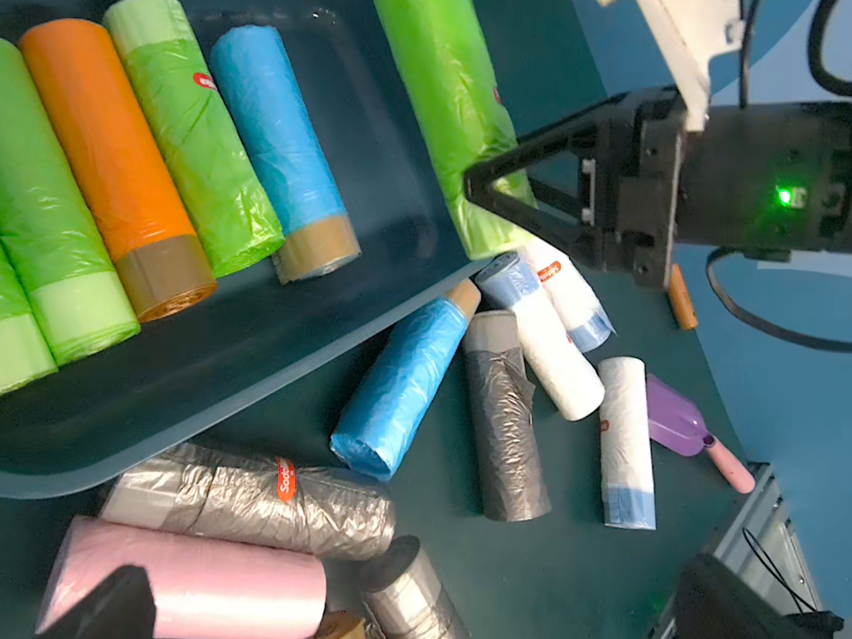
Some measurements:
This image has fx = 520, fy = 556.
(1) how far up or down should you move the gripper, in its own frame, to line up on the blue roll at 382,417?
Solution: Down: 132 mm.
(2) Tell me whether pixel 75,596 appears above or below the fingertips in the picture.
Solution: Below.
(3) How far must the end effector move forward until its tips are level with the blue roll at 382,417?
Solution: About 186 mm.
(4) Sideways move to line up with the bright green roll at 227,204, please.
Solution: Left: 98 mm.
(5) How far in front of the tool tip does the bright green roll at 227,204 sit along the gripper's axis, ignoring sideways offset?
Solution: About 201 mm.
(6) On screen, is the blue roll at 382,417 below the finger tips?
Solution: No.
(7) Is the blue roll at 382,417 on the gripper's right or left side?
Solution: Left.
